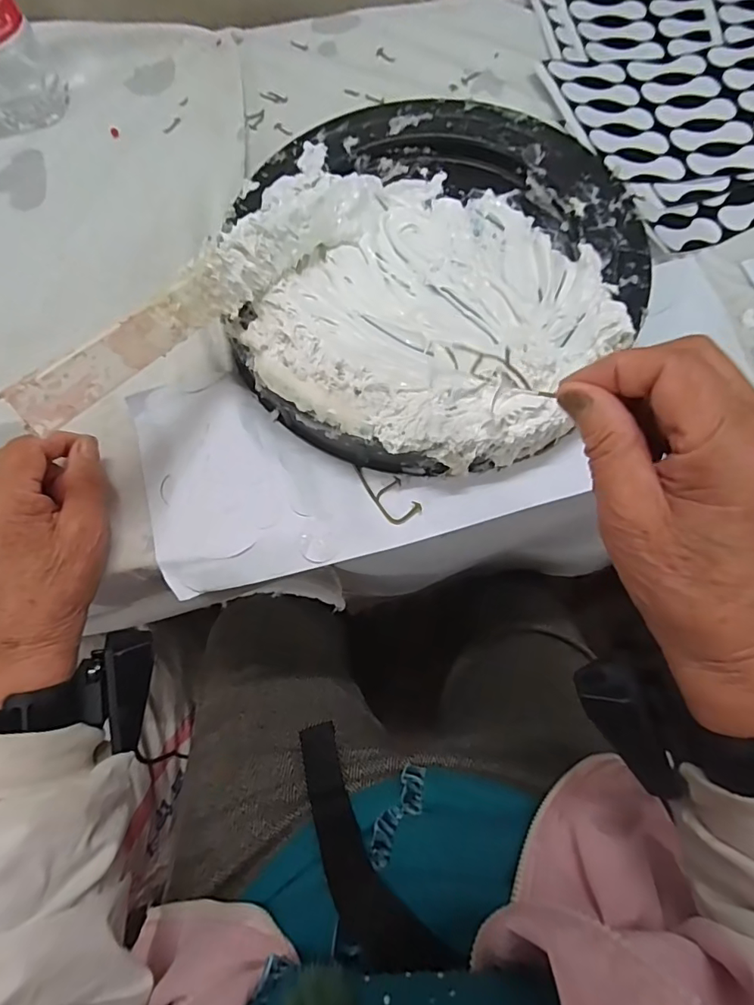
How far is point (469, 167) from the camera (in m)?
0.29
